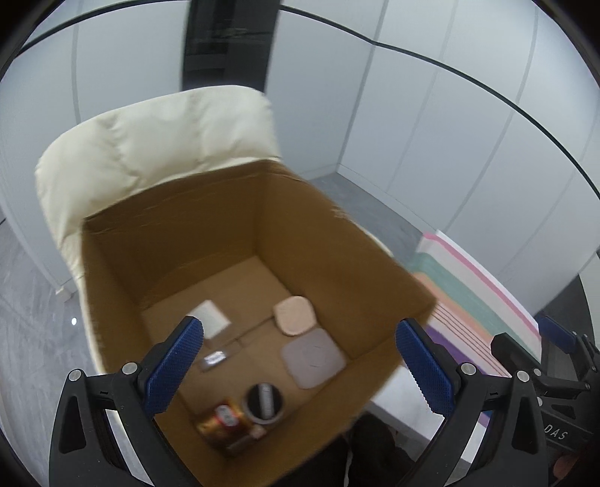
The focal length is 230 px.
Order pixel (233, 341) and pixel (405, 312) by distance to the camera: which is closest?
Pixel (405, 312)
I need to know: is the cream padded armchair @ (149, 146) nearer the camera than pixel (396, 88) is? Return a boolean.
True
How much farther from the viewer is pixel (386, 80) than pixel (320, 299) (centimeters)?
66.3 centimeters
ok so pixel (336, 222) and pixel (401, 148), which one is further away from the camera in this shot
Pixel (401, 148)
